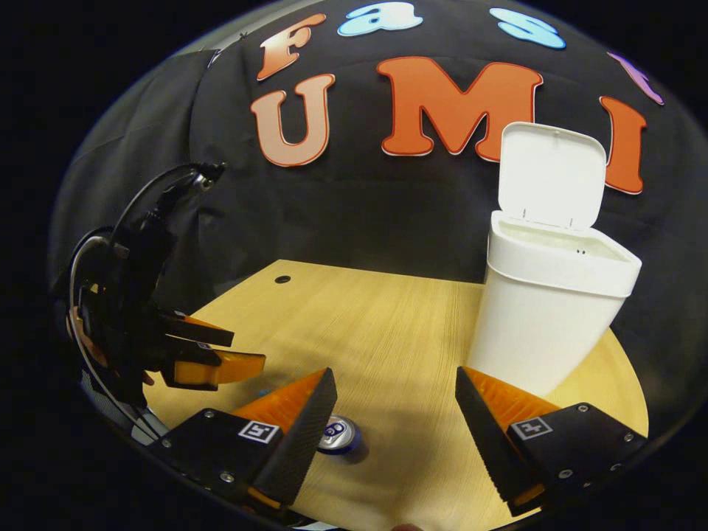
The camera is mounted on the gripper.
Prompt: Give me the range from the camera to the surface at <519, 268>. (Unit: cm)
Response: 20.6

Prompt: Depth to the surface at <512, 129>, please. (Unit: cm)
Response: 25.2

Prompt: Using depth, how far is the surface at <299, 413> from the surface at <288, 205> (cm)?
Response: 67.6

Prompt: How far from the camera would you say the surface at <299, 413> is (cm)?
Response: 9.0

